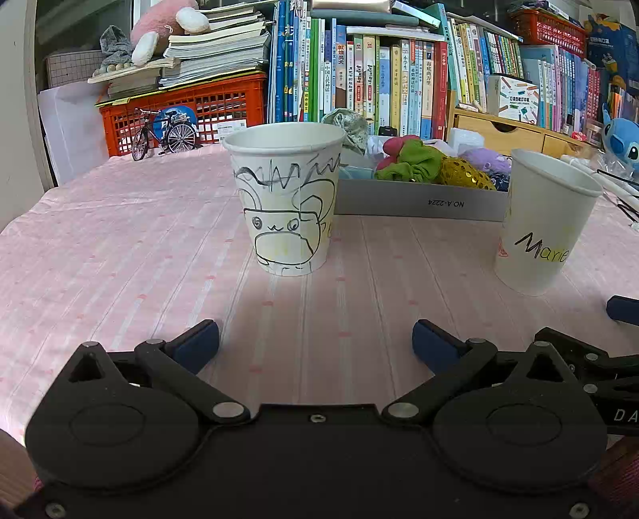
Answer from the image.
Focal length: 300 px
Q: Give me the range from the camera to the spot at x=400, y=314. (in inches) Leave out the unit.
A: 6.6
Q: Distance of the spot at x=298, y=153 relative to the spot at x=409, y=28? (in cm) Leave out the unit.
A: 53.9
